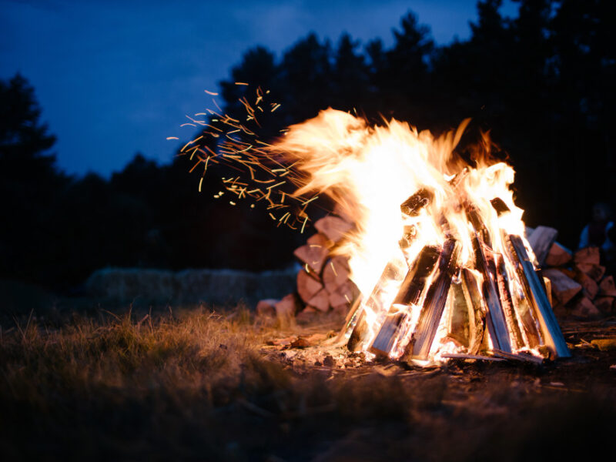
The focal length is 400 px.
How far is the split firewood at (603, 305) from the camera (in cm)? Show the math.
Edges: (594, 300), (615, 300)
True size ≈ 29.9 cm
Size in pixels = 615 - 594 = 21 px
Depth = focal length * true size / size in pixels = 400 * 29.9 / 21 = 569.5 cm
